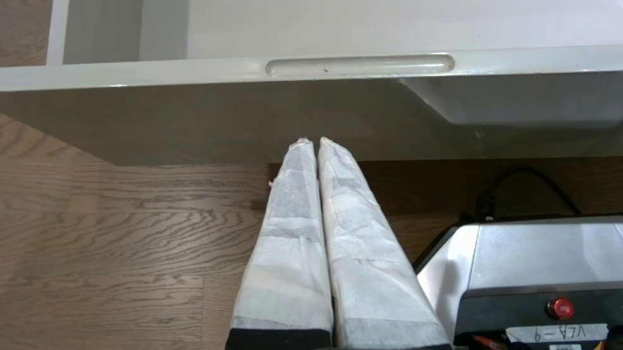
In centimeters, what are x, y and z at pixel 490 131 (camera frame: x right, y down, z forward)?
(16.1, -4.0, 38.4)

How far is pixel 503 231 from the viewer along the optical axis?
2.011 feet

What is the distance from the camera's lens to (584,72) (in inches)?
11.06

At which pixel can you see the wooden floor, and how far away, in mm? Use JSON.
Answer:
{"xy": [31, 227], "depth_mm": 860}

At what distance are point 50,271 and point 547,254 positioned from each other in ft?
3.053

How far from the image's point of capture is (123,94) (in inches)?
11.21

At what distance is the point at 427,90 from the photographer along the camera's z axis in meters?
0.298

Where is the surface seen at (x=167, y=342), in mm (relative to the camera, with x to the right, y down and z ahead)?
(-295, 343, 817)

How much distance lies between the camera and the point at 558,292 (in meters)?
0.596

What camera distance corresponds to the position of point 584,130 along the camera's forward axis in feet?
1.273

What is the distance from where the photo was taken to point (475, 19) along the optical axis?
0.522 m

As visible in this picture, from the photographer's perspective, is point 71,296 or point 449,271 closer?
point 449,271

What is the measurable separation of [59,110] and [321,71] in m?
0.208

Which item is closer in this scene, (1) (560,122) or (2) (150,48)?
(1) (560,122)

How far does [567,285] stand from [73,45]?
2.227 feet

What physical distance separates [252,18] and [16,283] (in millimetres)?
779

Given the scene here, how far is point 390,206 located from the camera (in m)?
0.846
